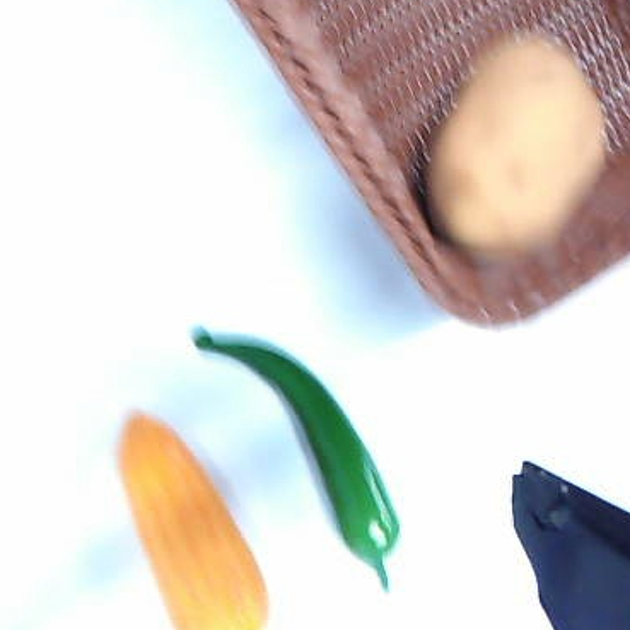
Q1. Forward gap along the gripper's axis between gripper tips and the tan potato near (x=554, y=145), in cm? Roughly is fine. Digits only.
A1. 28

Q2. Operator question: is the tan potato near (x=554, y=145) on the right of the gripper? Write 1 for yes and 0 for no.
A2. 1

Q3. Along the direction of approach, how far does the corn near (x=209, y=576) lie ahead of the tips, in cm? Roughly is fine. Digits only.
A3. 19

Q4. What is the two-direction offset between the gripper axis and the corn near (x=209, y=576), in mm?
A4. 21 left / 162 down

